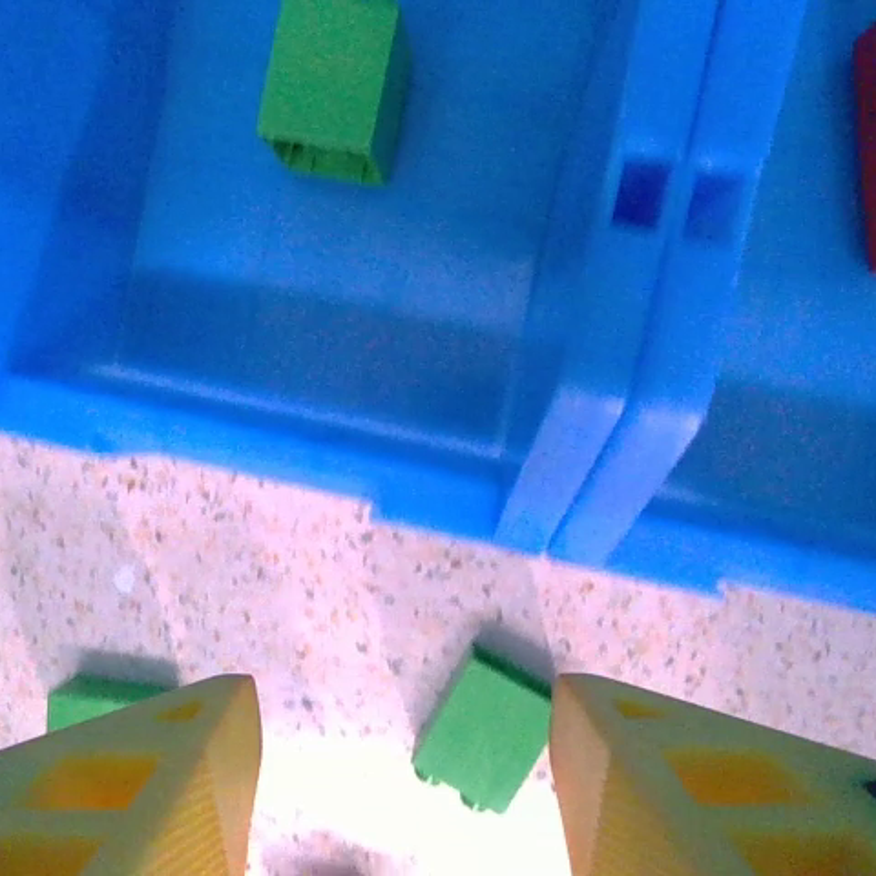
Input: Tallying items from right to left across the image, does the small green brick at pixel (88,698) get tallied before the green lego at pixel (486,738)?
Output: no
Input: If I nudge the small green brick at pixel (88,698) closer to the green lego at pixel (486,738), which way does it travel in the photo, right or left?
Output: right
